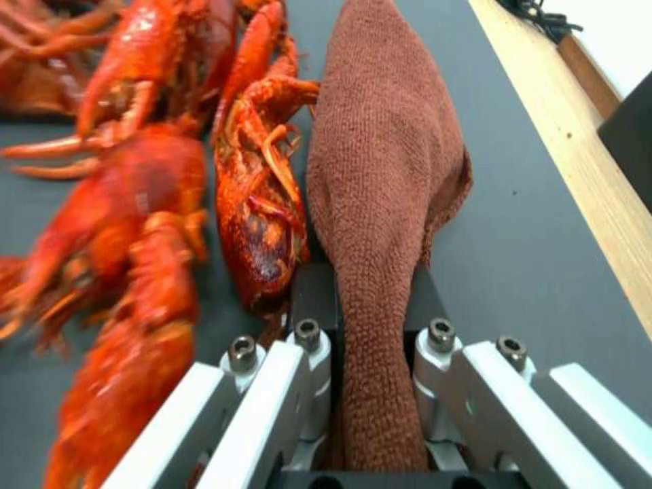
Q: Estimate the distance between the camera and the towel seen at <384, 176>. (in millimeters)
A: Roughly 112 mm.
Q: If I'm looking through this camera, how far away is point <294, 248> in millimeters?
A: Roughly 124 mm.
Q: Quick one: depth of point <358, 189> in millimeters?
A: Roughly 110 mm.
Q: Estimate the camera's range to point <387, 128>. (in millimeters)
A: Roughly 118 mm.
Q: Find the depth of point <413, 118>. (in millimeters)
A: Roughly 123 mm.
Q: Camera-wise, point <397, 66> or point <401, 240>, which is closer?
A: Point <401, 240>.
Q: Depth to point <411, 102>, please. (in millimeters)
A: Roughly 127 mm.
